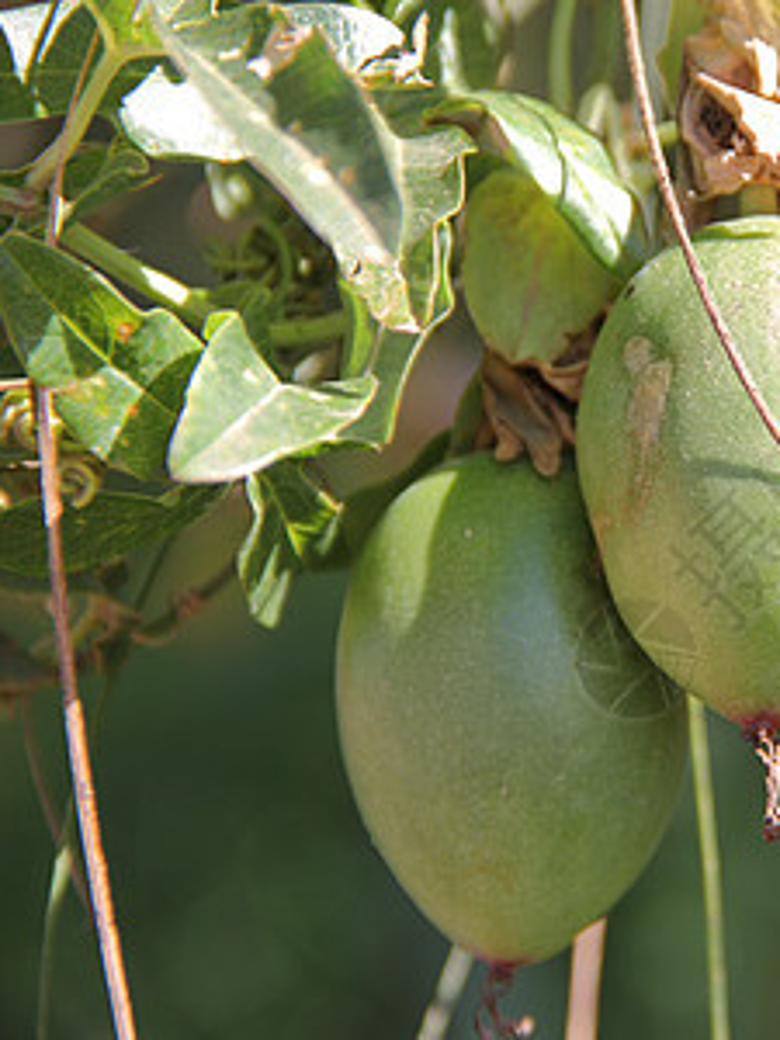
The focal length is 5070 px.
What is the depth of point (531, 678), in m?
0.552
